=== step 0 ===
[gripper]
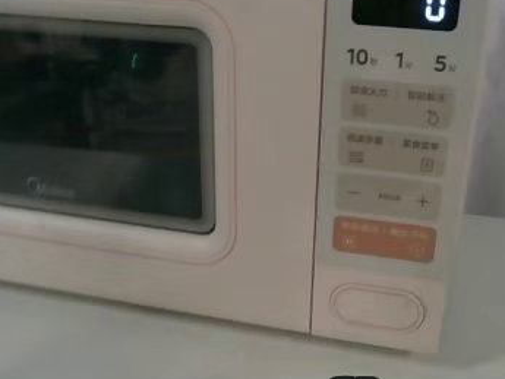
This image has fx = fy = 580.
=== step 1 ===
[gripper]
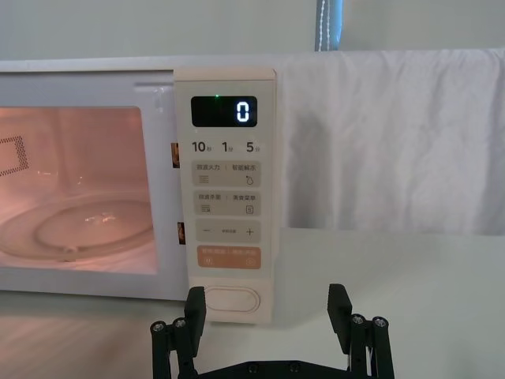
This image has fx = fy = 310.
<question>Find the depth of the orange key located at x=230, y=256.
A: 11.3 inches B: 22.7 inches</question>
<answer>A: 11.3 inches</answer>
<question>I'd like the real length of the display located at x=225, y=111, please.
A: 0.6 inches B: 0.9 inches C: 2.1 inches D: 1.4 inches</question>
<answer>C: 2.1 inches</answer>
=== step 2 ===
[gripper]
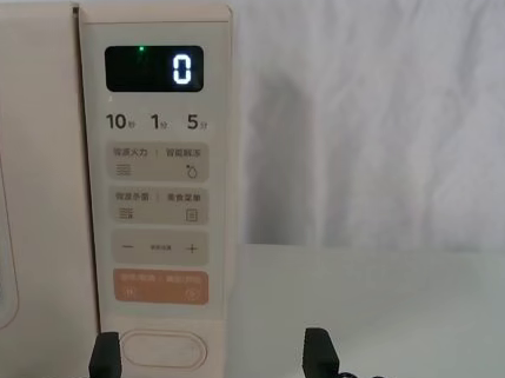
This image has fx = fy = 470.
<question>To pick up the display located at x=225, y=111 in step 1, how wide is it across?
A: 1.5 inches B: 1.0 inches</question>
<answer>B: 1.0 inches</answer>
